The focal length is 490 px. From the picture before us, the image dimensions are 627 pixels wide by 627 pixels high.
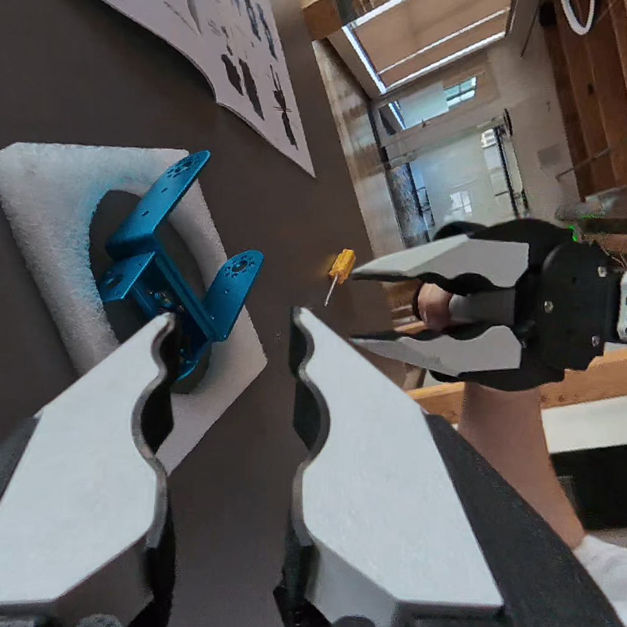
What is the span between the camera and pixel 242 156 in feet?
1.152

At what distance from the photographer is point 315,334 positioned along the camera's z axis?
0.395 ft

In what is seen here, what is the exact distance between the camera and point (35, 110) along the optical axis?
170 mm

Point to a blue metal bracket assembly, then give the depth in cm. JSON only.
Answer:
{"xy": [169, 262], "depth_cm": 17.7}

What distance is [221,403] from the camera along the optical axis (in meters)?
0.216

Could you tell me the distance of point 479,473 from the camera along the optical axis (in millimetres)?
85

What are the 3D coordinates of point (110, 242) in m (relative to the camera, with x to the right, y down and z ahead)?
(-0.077, -0.026, 0.178)

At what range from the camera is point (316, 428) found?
99 millimetres

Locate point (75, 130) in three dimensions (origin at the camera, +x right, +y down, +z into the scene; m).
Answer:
(-0.094, -0.070, 0.188)

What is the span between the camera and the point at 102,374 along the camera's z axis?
0.099m

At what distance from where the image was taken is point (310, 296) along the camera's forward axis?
415 mm

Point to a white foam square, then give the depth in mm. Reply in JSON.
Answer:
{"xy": [45, 205], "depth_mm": 143}

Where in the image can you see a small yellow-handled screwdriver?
[339, 272]

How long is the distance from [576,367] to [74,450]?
1.003 ft
